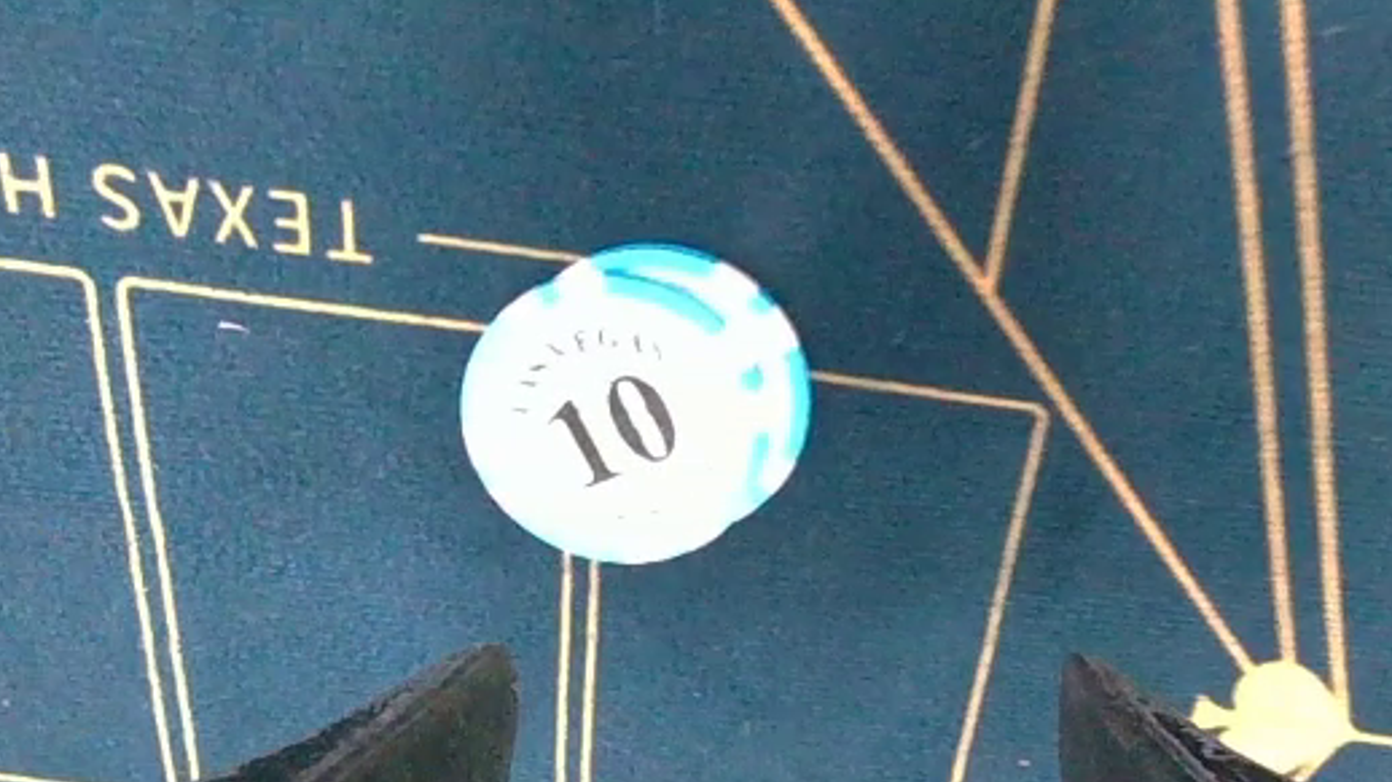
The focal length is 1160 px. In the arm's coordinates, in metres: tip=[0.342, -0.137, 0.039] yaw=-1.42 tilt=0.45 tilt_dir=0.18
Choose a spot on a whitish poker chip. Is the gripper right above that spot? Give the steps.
Whitish poker chip: at (608, 420)
Spot straight below the gripper: (792, 595)
Error right in the image ≈ -0.023 m
Error up in the image ≈ 0.030 m
Image right, in the arm's axes = (cos(yaw), sin(yaw)) = (cos(-1.42), sin(-1.42)) = (0.150, -0.989)
Image up, in the arm's axes = (-sin(yaw), cos(yaw)) = (0.989, 0.150)
Move = error right · image right + error up · image up = -0.023 · (0.150, -0.989) + 0.030 · (0.989, 0.150) = (0.026, 0.027) m
Goal = tip + move = (0.342, -0.137) + (0.026, 0.027) = (0.368, -0.110) m
Distance to move = √(0.026² + 0.027²) = 0.037 m
Lined up (within 0.02 m)? 0.037 ≥ 0.02, so no
